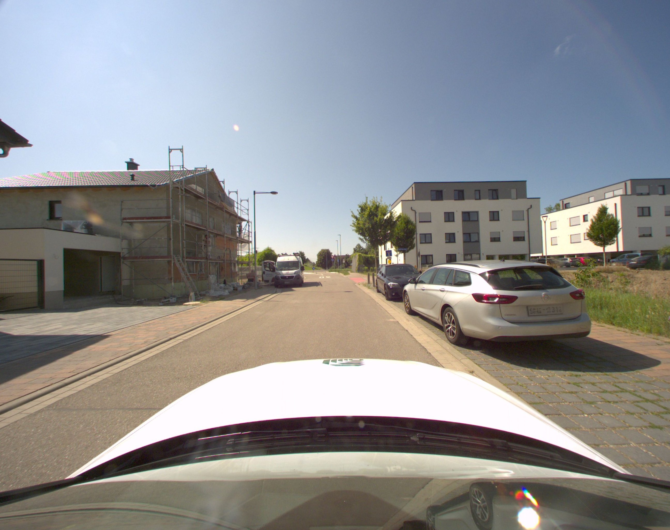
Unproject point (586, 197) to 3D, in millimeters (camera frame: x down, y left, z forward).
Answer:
(-10761, -40639, 41265)

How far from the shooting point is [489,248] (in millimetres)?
34119

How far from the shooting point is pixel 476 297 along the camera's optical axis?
12.6ft

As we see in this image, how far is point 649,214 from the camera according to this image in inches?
1388

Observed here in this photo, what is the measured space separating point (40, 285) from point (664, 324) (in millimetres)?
17917

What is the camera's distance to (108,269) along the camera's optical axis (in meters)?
14.2

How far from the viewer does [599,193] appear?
3937 centimetres

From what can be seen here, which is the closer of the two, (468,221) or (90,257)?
(90,257)

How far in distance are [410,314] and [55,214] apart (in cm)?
1949

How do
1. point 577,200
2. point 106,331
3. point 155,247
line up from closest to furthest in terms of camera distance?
point 106,331, point 155,247, point 577,200

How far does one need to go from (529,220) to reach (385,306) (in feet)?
118

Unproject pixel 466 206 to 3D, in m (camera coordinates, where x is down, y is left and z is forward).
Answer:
(-7.65, -17.24, 34.12)

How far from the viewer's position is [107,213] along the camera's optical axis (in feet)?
45.3

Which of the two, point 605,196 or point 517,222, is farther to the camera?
point 605,196

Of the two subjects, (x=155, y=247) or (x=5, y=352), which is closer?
(x=5, y=352)

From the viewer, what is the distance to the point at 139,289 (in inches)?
542

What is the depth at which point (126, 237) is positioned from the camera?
13749 millimetres

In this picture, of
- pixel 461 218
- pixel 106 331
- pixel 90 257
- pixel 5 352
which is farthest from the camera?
pixel 461 218

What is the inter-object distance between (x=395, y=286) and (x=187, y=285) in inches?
413

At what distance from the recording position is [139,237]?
13.8 meters

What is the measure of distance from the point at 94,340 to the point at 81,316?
13.4 feet

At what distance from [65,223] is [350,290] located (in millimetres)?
16208

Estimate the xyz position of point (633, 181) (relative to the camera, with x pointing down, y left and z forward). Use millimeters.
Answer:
(-11305, -41204, 35102)
